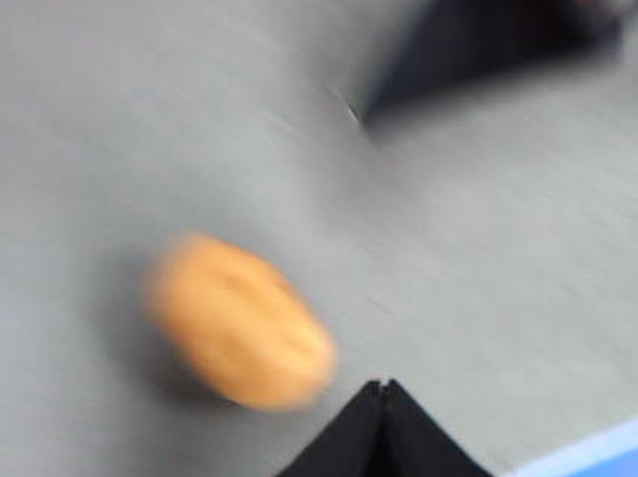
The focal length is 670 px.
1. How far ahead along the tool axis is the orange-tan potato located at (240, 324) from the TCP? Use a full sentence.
Measured along the approach axis, the fingertips are short of the orange-tan potato located at (240, 324) by 6.7 inches.
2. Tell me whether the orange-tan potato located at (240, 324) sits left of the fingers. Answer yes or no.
Yes.
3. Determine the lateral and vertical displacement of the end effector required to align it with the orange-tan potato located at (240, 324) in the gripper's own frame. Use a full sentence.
The alignment correction needed for the orange-tan potato located at (240, 324) in gripper coordinates is 2.6 inches to the left and 2.4 inches down.
